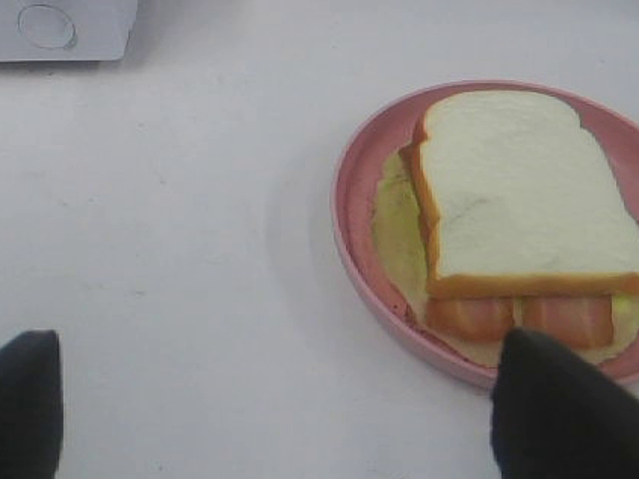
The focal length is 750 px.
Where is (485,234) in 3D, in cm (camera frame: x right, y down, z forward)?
(8.3, -0.3, 38.4)

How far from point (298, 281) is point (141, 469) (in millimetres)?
128

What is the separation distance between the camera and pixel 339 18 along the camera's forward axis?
0.569m

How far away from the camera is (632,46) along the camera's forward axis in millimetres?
561

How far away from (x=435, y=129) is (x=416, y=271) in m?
0.084

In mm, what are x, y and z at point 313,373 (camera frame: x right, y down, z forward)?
(-3, 69, 395)

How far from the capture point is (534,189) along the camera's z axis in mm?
402

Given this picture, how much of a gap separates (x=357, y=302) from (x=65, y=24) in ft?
0.859

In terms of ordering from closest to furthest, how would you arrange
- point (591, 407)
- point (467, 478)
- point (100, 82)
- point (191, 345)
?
point (591, 407) < point (467, 478) < point (191, 345) < point (100, 82)

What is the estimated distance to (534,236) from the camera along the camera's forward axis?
385 millimetres

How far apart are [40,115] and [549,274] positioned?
0.338 meters

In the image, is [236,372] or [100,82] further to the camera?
[100,82]

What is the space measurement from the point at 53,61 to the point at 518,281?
1.110 feet

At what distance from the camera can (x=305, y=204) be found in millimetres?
460

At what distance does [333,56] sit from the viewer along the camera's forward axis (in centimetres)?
54.3

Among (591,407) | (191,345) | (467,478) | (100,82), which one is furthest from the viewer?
(100,82)

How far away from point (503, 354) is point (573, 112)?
0.348m

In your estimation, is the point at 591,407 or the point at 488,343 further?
the point at 488,343

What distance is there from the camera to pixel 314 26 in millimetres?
562

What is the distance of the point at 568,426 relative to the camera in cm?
10.0

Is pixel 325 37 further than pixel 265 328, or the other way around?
pixel 325 37

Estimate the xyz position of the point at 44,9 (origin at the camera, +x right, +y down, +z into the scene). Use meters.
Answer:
(-0.176, -0.147, 0.469)

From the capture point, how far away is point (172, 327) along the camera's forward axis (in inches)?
16.02
